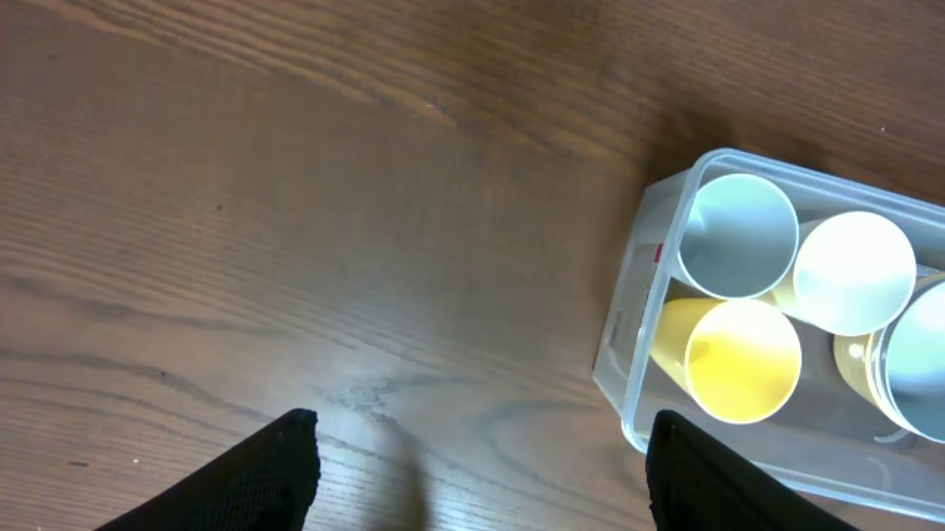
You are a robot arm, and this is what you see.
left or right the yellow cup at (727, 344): Right.
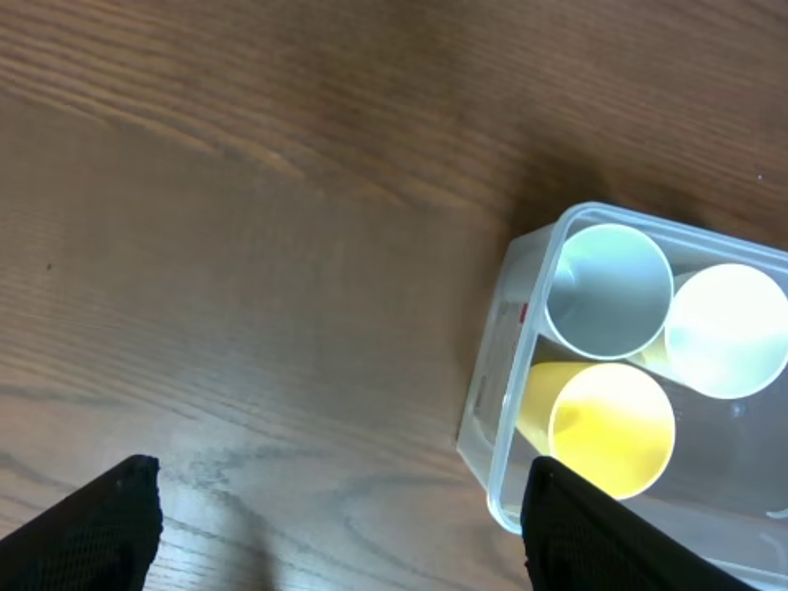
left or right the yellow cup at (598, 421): Right.
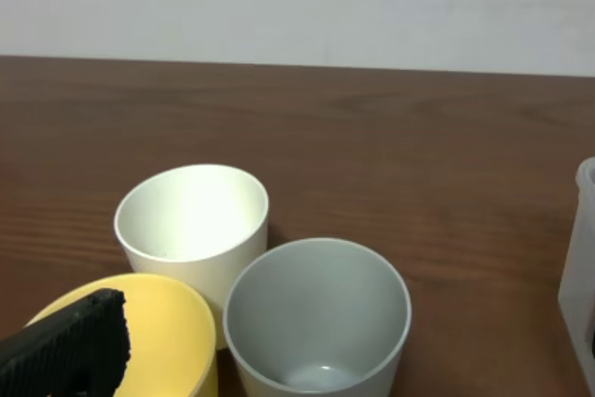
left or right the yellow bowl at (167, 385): Left.
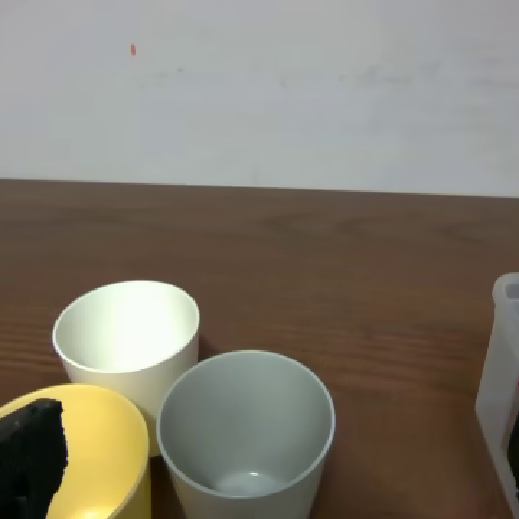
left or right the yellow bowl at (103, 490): Left.
